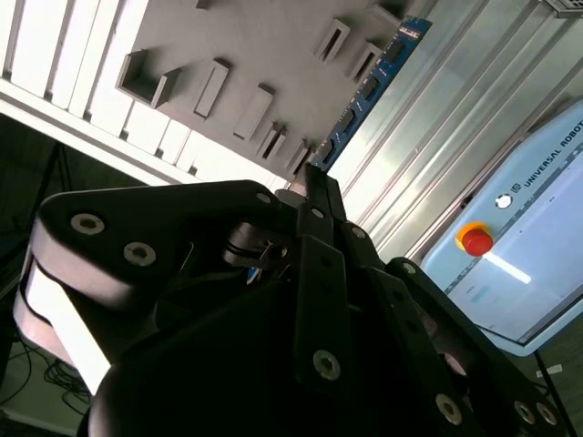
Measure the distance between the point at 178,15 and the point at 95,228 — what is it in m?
0.31

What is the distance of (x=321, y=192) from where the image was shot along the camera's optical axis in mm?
144

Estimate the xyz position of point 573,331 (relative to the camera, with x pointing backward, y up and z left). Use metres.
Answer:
(-1.690, -0.548, -1.341)

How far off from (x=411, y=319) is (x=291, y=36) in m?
0.31

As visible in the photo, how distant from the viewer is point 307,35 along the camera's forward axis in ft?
1.08

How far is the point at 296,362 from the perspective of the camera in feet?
0.21

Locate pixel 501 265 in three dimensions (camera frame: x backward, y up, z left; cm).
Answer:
(-42.1, -5.8, -24.9)

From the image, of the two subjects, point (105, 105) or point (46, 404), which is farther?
point (46, 404)

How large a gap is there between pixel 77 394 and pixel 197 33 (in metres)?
1.96

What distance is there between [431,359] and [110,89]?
0.39m

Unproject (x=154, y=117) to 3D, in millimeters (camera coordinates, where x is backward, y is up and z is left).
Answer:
(-372, 102, 141)

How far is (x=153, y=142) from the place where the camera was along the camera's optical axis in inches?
15.18

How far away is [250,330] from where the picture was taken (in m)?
0.07

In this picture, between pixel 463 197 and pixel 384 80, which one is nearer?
pixel 384 80

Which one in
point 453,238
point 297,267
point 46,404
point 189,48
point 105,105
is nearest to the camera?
point 297,267

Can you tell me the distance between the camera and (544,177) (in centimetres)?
36.4

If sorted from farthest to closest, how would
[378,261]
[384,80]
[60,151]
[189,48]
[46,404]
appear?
[46,404]
[60,151]
[189,48]
[384,80]
[378,261]

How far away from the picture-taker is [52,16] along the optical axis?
327 mm

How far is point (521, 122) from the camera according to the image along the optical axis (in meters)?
0.37

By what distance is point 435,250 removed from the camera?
1.338ft

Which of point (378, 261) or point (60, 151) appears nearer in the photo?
point (378, 261)

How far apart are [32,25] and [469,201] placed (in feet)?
1.54

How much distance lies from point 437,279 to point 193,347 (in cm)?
41.4
